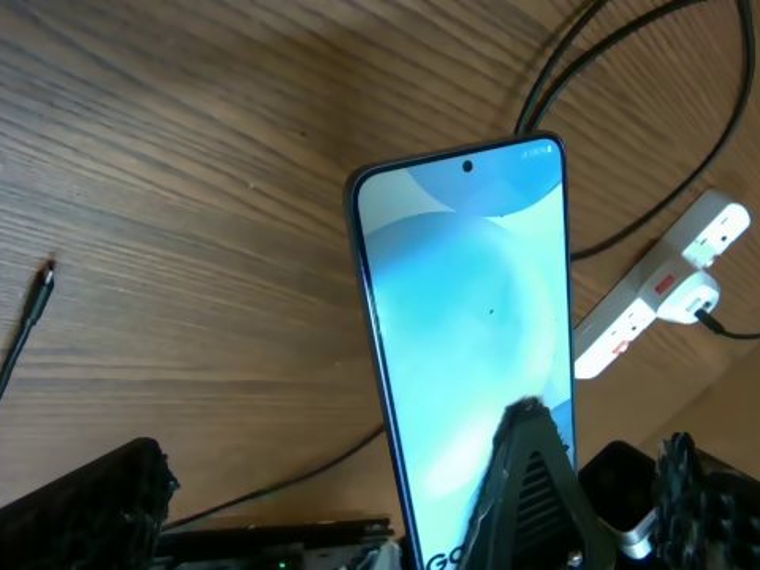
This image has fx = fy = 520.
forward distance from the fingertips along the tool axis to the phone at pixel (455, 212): 0.08 metres
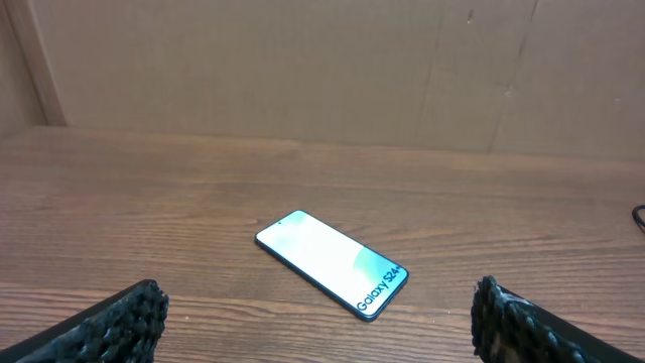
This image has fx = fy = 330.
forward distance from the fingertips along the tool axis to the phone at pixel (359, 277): 0.18 metres
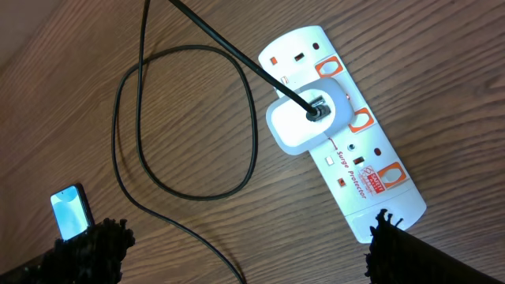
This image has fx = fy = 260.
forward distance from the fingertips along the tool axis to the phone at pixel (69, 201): 0.25 metres
